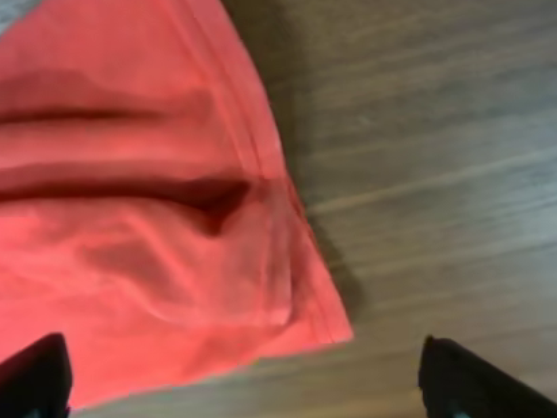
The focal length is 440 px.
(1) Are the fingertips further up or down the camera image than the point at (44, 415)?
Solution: up
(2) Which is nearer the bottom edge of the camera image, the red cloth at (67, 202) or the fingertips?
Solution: the fingertips
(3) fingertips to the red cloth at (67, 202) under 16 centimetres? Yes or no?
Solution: yes
